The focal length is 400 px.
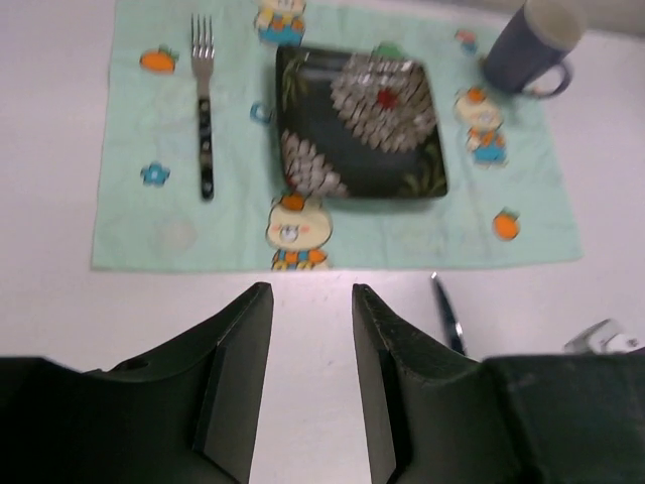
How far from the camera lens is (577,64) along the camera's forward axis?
615 mm

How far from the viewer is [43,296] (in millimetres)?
335

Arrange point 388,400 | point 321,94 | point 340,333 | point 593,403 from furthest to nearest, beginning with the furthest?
point 321,94 > point 340,333 > point 388,400 > point 593,403

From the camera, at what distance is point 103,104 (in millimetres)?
398

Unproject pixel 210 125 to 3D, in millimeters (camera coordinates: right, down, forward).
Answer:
(-122, -130, 417)

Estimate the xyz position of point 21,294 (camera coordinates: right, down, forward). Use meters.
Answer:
(-0.258, 0.040, 0.332)

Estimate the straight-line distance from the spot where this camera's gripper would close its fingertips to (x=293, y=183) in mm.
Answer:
264

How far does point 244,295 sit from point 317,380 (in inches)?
10.62

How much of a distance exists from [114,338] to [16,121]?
0.754 ft

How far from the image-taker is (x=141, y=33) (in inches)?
17.04

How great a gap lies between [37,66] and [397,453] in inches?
19.48

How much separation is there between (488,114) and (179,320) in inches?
18.17

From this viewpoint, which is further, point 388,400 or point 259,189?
point 259,189

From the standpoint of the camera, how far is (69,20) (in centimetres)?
41.6

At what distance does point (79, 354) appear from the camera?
1.082ft

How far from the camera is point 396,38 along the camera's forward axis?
1.729ft

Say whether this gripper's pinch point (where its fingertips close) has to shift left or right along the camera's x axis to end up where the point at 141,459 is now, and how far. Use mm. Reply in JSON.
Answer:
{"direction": "left", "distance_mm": 19}

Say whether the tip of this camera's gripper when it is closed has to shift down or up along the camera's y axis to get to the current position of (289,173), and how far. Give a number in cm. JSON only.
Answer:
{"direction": "up", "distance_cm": 9.1}

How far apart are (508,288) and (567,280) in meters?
0.091

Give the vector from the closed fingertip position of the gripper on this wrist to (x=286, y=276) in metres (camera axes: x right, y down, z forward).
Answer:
(-0.033, 0.013, 0.246)

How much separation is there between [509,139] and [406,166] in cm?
17.4

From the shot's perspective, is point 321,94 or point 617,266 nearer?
point 321,94

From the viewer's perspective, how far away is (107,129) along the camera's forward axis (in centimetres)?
39.1

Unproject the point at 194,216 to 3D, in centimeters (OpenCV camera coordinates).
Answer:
(-12.9, -3.1, 38.8)

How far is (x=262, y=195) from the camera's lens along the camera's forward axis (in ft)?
1.354

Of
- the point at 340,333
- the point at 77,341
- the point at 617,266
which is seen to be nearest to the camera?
the point at 77,341

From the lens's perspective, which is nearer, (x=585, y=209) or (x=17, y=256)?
(x=17, y=256)
